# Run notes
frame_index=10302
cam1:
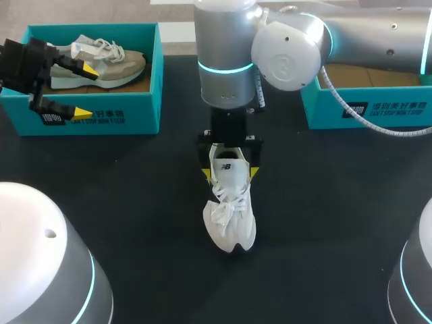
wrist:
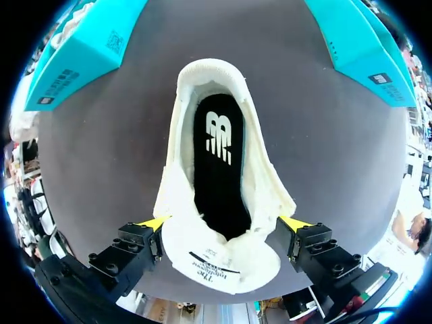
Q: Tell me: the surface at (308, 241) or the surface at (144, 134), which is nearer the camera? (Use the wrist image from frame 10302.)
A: surface at (308, 241)
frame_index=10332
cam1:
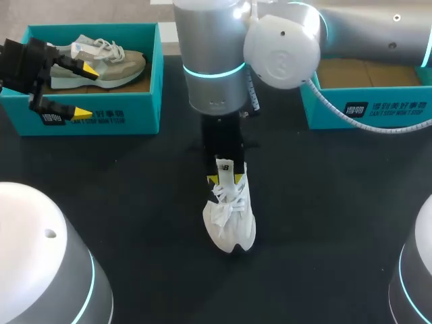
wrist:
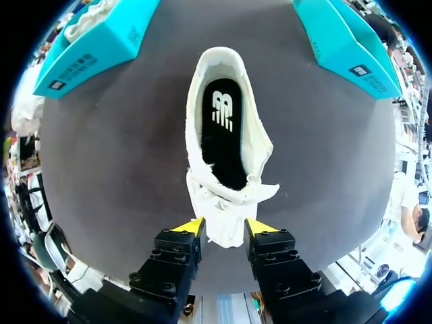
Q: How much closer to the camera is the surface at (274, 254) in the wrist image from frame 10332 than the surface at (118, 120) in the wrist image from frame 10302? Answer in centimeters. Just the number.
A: 11.3
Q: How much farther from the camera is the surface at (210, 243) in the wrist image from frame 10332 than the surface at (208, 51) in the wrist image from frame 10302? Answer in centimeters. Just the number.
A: 10.0
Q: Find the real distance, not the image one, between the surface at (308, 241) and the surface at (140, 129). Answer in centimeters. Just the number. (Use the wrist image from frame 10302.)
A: 23.7
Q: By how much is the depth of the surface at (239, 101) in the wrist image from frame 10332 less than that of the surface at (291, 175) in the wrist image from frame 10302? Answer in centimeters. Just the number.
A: 3.2
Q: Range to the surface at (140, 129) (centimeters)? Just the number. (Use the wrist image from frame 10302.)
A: 18.6
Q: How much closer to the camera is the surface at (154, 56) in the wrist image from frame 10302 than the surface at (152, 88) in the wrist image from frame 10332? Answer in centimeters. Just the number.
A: 4.7
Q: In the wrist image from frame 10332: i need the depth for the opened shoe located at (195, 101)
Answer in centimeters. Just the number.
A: 14.8
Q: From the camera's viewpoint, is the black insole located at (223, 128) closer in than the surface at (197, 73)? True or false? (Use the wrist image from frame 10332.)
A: false
